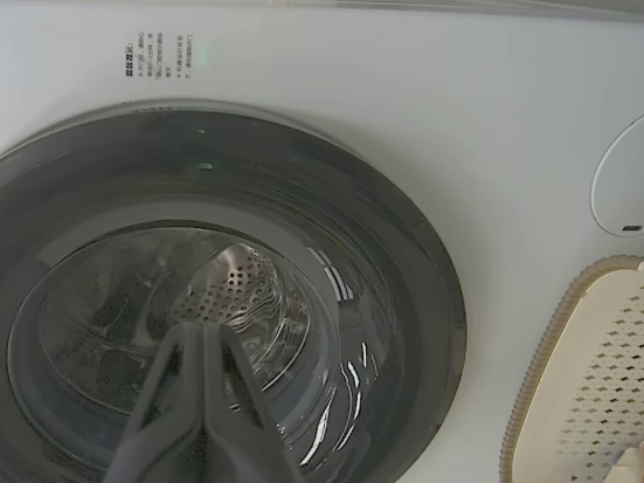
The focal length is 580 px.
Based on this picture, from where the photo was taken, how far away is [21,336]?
46.1cm

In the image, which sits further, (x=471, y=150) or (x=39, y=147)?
(x=471, y=150)

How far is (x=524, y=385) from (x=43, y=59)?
0.492 metres

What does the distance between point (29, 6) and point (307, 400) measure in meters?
0.419

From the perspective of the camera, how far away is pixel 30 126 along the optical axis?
1.226 ft

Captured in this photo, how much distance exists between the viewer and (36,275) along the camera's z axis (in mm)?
414

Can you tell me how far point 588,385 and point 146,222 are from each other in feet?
1.371

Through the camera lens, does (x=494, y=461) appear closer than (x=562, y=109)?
No

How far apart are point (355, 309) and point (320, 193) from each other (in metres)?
0.114

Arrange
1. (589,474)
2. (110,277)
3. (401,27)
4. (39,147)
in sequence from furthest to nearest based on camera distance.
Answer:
(589,474)
(110,277)
(401,27)
(39,147)

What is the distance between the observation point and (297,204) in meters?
0.422

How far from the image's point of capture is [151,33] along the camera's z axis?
0.370 m

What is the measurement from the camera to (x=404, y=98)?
440 mm

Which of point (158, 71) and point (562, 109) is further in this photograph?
point (562, 109)

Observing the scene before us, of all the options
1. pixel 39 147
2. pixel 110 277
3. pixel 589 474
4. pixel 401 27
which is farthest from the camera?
pixel 589 474

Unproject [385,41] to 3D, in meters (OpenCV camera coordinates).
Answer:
(0.041, -0.136, 0.417)

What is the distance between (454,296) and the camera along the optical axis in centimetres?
48.2

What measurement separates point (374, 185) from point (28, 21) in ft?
0.835

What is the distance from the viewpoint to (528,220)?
51.6 cm

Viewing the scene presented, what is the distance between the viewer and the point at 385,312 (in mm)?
483

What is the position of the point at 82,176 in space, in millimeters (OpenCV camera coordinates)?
(-156, -44, 360)

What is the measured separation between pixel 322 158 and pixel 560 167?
206 mm

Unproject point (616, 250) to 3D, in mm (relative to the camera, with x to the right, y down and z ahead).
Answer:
(240, 8, 553)
